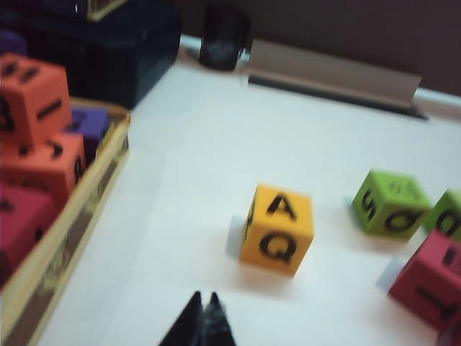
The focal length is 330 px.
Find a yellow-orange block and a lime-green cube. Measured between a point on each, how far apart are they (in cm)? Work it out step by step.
Yellow-orange block: pixel (279, 225), depth ≈ 25.9 cm
Lime-green cube: pixel (391, 205), depth ≈ 32.4 cm
Gap in the image plane ≈ 11.9 cm
Depth gap = 32.4 − 25.9 = 6.5 cm
Distance = √(gap in the image plane² + depth gap²) = √(11.9² + 6.5²) = 13.6 cm
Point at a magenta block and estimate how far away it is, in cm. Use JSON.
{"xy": [426, 285], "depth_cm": 26.7}
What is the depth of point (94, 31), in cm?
39.4
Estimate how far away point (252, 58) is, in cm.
67.3
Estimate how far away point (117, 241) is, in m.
0.276
